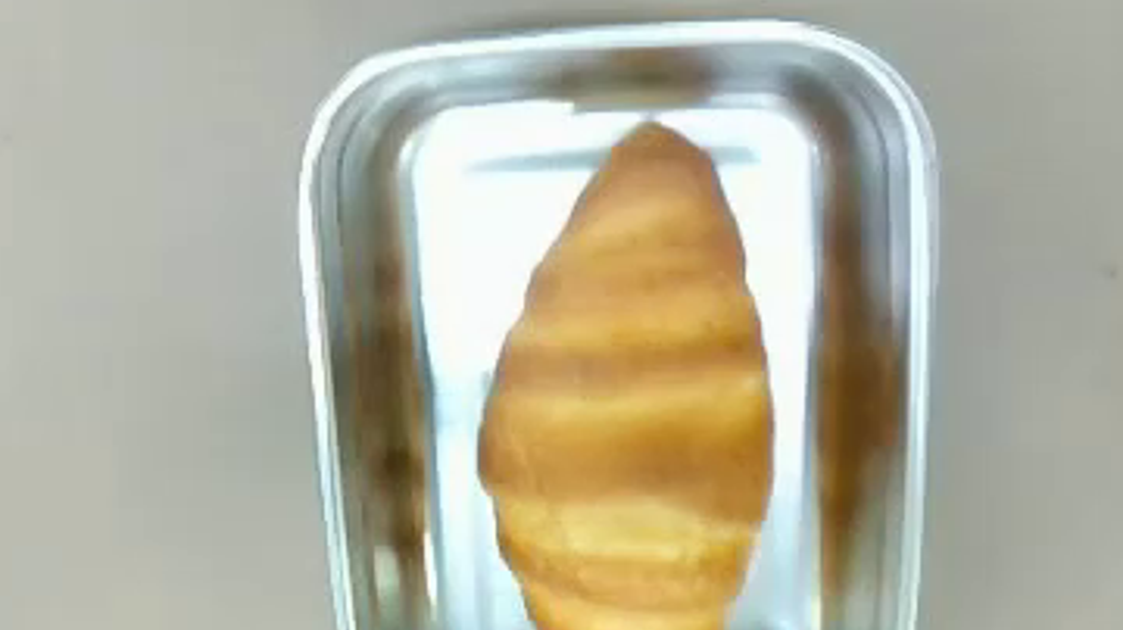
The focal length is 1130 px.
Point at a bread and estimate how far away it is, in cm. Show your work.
Location: (634, 466)
Opposite edges: (478, 425), (772, 425)
Size in the image = 772 − 478 = 294 px
Physical size ≈ 6.3 cm
Distance from the camera = focal length × physical size / size in the image = 1130 × 6.3 / 294 = 24.2 cm
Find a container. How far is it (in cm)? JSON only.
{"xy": [354, 431], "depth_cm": 24.0}
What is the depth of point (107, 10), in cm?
26.8
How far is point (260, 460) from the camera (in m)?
0.294
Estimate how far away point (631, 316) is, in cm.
22.9
